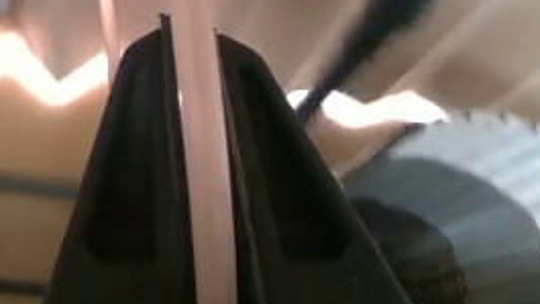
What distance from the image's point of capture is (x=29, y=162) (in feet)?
3.332

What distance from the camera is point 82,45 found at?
0.989m

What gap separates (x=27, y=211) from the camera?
100.4cm

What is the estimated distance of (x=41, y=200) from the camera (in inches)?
39.95

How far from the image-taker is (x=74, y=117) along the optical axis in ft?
3.462

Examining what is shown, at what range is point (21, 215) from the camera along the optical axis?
999 millimetres
